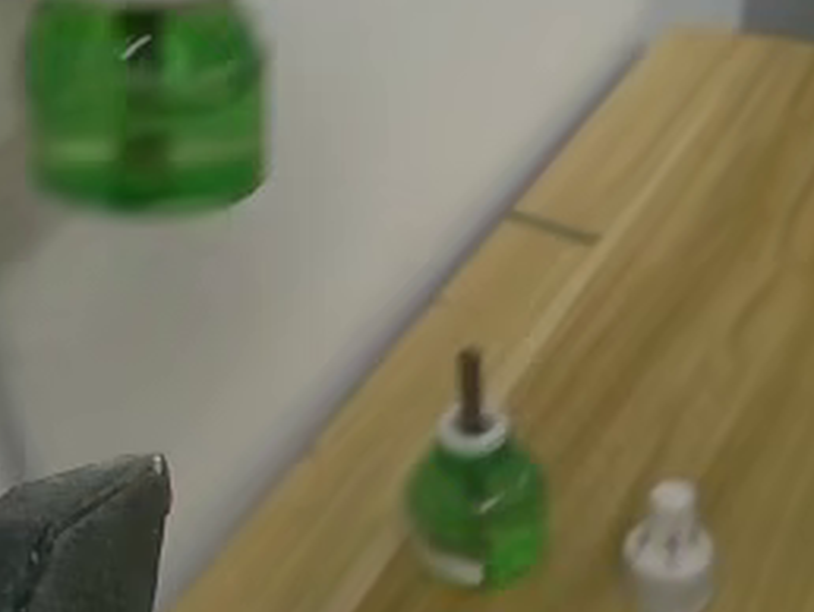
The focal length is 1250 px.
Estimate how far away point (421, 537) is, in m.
0.377
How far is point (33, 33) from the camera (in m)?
0.201
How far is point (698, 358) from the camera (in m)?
0.460
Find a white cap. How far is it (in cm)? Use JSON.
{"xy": [673, 556], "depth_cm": 35.9}
